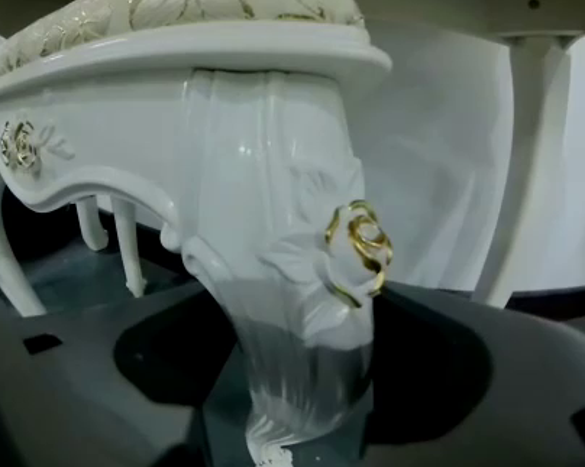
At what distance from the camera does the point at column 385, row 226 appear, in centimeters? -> 37 centimeters.
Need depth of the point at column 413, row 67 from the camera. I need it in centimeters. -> 25 centimeters.
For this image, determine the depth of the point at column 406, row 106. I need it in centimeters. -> 28 centimeters.
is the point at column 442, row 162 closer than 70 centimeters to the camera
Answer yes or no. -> Yes.
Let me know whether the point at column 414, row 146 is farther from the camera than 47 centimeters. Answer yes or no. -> No.
